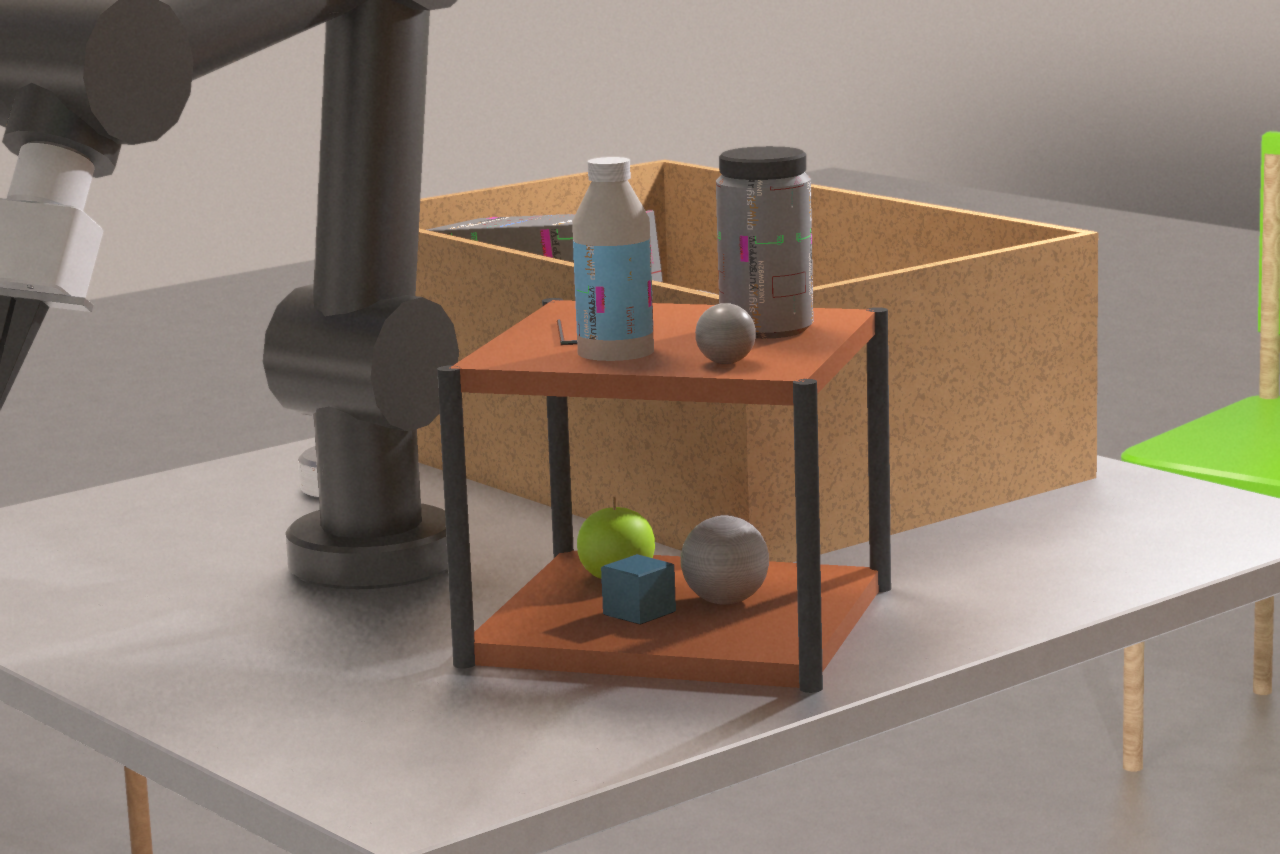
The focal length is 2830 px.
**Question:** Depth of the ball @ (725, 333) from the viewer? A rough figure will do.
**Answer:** approx. 6 feet

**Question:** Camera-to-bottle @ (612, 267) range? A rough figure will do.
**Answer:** approx. 7 feet

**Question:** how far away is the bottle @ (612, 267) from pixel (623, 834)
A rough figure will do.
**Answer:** approx. 6 feet

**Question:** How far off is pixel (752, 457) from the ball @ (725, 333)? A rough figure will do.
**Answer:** approx. 1 foot

